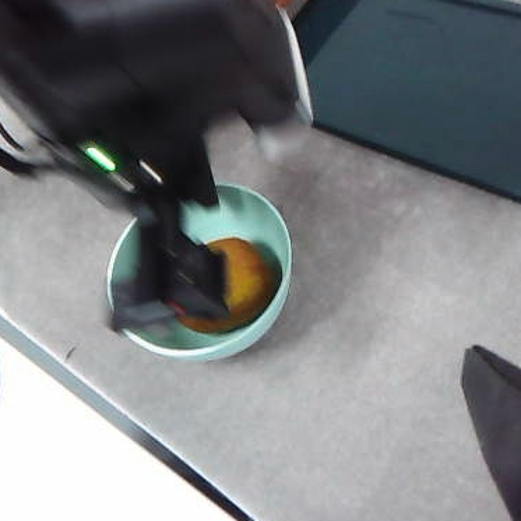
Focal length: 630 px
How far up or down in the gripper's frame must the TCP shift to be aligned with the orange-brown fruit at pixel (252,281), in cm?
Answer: down by 11 cm
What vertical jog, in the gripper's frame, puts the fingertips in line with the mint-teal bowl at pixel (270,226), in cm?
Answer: down by 8 cm
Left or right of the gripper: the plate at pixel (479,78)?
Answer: right
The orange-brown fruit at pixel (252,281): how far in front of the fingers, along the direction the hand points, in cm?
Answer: 24 cm
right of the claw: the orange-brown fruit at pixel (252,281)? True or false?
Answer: true
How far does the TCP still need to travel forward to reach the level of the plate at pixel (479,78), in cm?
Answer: 37 cm
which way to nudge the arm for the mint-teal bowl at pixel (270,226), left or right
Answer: right
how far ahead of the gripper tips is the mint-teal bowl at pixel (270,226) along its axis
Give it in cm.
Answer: 27 cm
